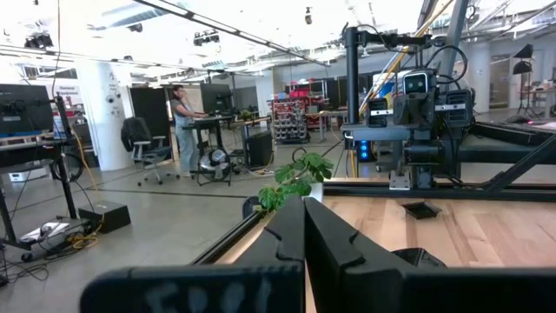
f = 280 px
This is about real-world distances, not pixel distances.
The direct distance between the spot at pixel (96,223) and the spot at pixel (88,65) works out to 2.6 meters.
The distance from the spot at pixel (189,190) to the spot at pixel (239,26) is 2.5 meters.
The distance of the spot at pixel (256,29) from the spot at pixel (133,132) is about 2.4 meters.
Between the spot at pixel (239,26) and the spot at pixel (227,277), the one lying at greater depth is the spot at pixel (239,26).
Seen from the camera, of the spot at pixel (256,29) and the spot at pixel (133,132) the further one is the spot at pixel (256,29).
The camera sees the spot at pixel (88,65) at a depth of 3.9 meters.
The scene depth at the spot at pixel (189,190) is 3.2 meters.
The range from the camera to the spot at pixel (96,223) is 2.5 meters.
